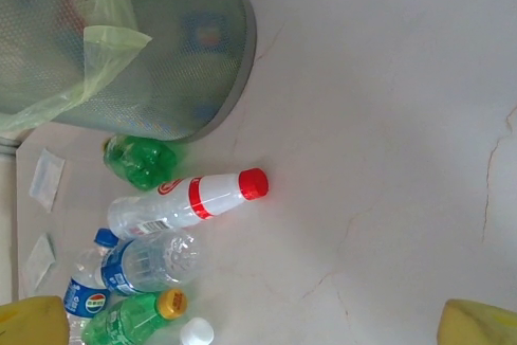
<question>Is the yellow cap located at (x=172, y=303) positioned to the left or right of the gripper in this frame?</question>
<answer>Left</answer>
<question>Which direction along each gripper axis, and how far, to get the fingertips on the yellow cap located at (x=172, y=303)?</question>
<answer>Left 82mm; down 248mm; forward 257mm</answer>
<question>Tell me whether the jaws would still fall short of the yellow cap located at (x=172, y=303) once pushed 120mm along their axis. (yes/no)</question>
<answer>Yes</answer>
